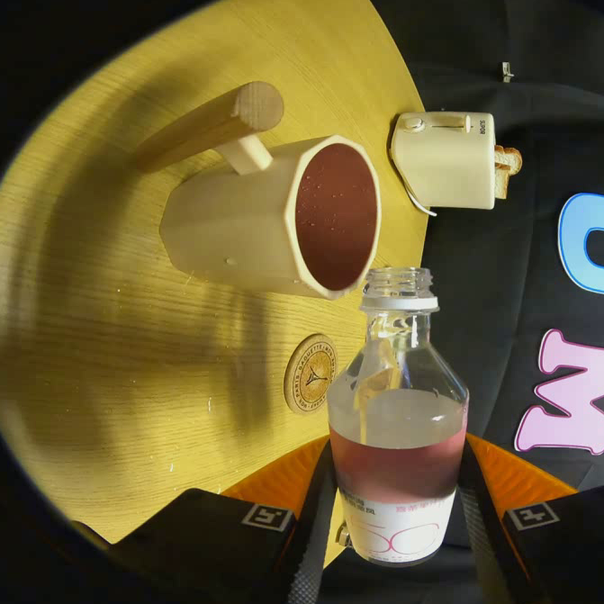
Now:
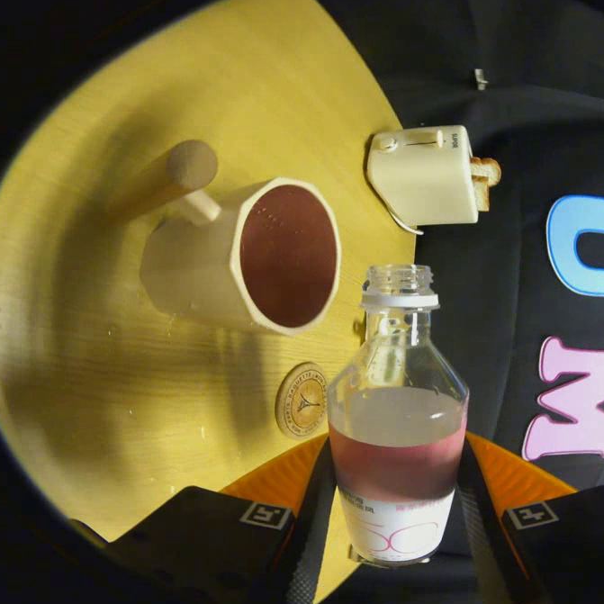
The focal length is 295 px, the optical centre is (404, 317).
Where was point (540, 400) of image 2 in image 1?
[537, 390]
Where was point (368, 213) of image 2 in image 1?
[386, 190]
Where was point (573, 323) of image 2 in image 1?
[576, 318]
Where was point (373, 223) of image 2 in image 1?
[390, 200]
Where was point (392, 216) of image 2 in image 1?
[409, 195]
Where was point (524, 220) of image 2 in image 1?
[537, 212]
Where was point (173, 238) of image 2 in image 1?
[206, 190]
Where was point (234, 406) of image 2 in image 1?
[244, 376]
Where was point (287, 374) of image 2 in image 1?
[299, 344]
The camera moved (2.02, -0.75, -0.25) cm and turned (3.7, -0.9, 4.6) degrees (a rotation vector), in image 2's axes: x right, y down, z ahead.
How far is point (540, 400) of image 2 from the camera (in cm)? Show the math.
Same point in image 1: (537, 390)
Lens distortion: too large to triangulate
Depth by eye ~ 61.6 cm
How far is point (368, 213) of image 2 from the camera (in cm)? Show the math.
Same point in image 1: (386, 190)
Lens distortion: too large to triangulate
Depth by eye ~ 43.1 cm
